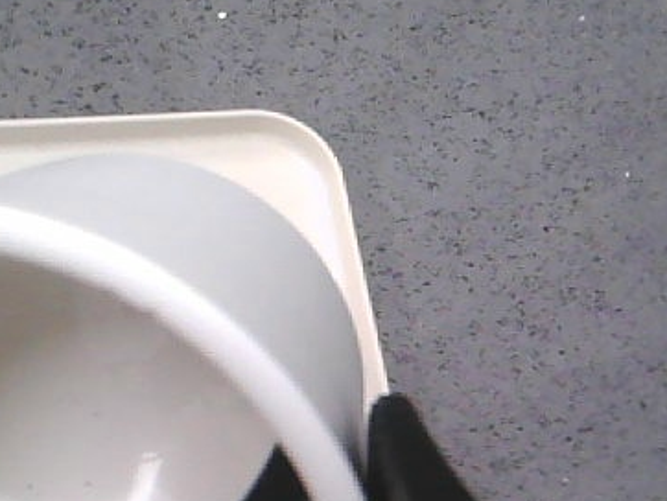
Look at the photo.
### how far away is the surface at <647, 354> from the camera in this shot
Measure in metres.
0.396 m

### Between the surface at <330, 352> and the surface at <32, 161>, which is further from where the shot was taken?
the surface at <32, 161>

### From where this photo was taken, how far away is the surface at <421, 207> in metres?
0.393 m

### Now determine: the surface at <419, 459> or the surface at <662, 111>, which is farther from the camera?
the surface at <662, 111>

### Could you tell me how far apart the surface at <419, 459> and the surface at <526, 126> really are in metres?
0.348 m

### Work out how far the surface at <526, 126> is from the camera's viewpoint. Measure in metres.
0.424 m

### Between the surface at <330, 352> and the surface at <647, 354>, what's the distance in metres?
0.236 m

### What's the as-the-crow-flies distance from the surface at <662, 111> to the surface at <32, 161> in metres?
0.298 m

